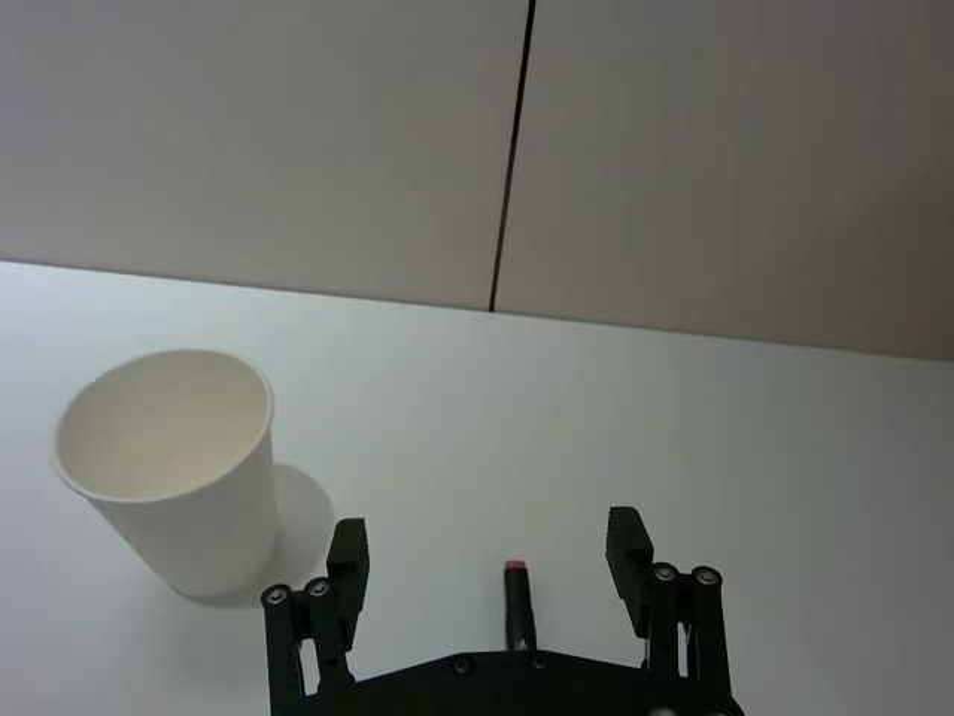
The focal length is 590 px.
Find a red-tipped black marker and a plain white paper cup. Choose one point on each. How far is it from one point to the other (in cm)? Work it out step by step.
Red-tipped black marker: pixel (522, 630), depth ≈ 29.9 cm
Plain white paper cup: pixel (164, 440), depth ≈ 30.2 cm
Offset across the image ≈ 20.8 cm
Depth offset = 30.2 − 29.9 = 0.3 cm
Total distance = √(offset across the image² + depth offset²) = √(20.8² + 0.3²) = 20.8 cm
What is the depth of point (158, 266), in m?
0.49
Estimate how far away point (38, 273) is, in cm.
48.9
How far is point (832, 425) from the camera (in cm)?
46.1
